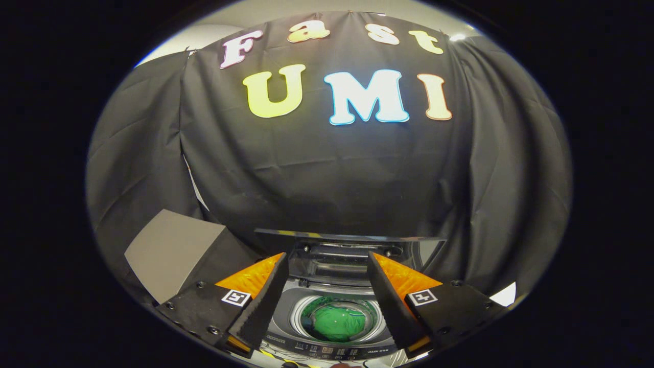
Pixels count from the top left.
Q1. Give me the range from the camera to the black cloth wall at <327, 168>. (in cm) Reply in plain English.
A1. Looking through the camera, the black cloth wall at <327, 168> is about 79.2 cm away.

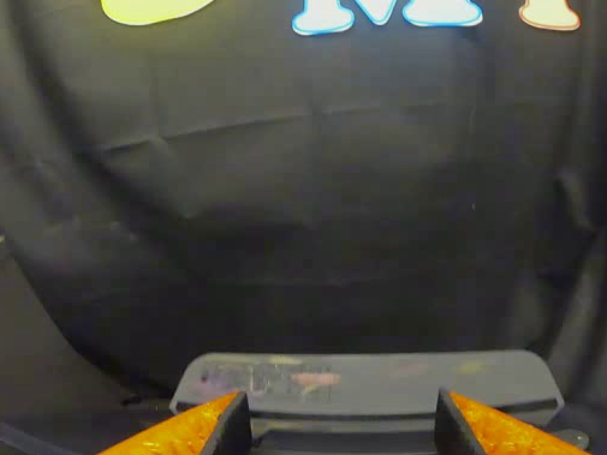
Q2. Give me the range from the camera to the spot at pixel <563, 372>. (in cm) Reply in plain English.
A2. Looking through the camera, the spot at pixel <563, 372> is about 81.2 cm away.

